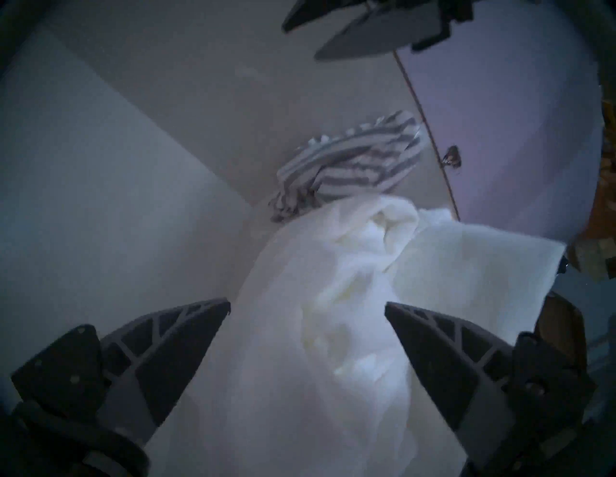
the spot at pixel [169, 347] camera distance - 70 mm
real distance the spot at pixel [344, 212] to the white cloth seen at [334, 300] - 97 mm
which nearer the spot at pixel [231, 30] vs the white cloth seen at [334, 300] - the white cloth seen at [334, 300]
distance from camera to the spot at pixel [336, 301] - 216 mm
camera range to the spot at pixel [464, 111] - 414 mm
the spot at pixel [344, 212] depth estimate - 258 mm
